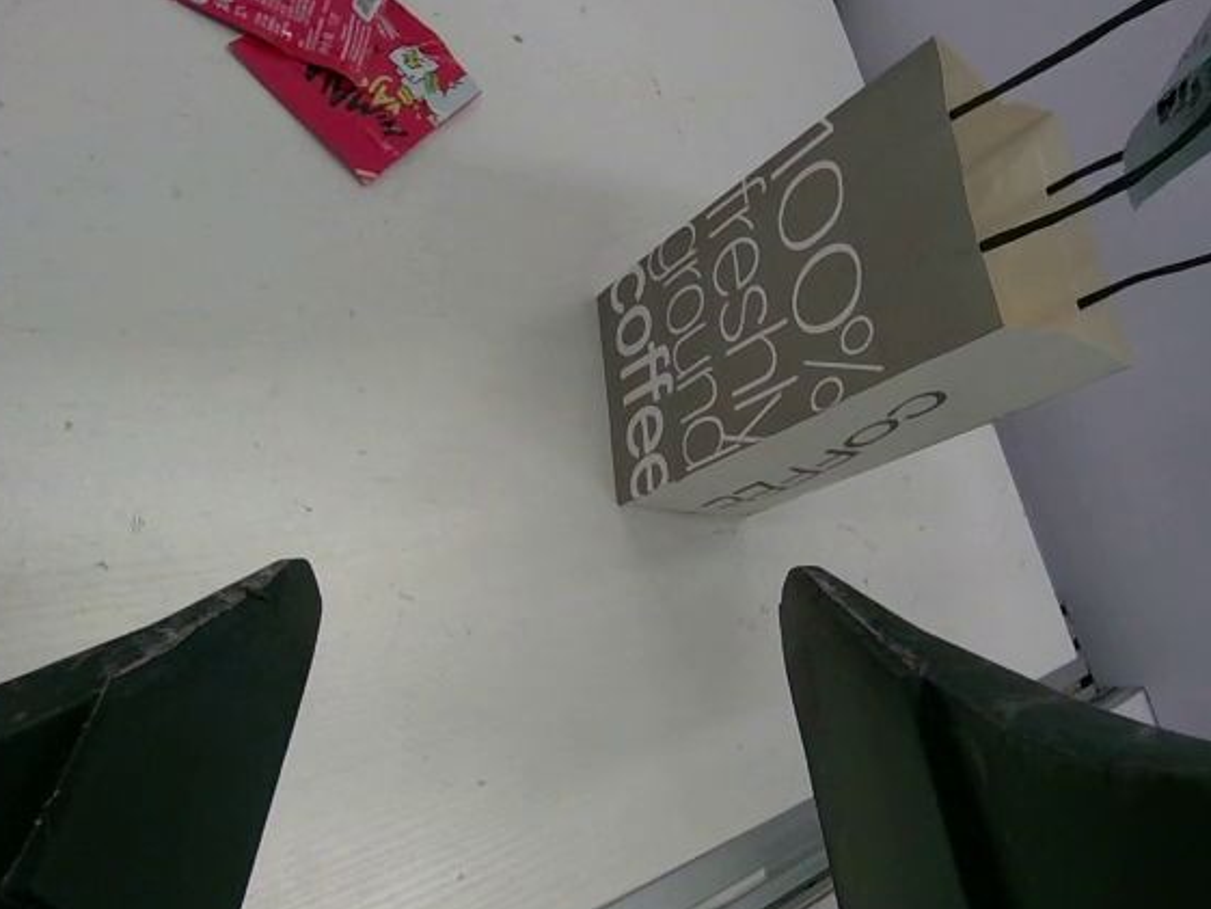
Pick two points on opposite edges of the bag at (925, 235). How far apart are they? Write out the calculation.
Actual size: about 14.8 cm
Opposite edges: (866, 87), (997, 416)
Size in pixels = sqrt((997 - 866)^2 + (416 - 87)^2) = 354 px
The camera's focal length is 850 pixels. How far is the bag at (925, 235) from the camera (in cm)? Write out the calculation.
Depth = focal length * actual size / size in pixels = 850 * 14.8 / 354 = 35.5 cm
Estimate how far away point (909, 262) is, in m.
0.312
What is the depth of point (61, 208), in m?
0.340
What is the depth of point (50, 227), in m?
0.336
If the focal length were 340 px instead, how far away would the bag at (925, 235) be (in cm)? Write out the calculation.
Depth = focal length * actual size / size in pixels = 340 * 14.8 / 354 = 14.2 cm
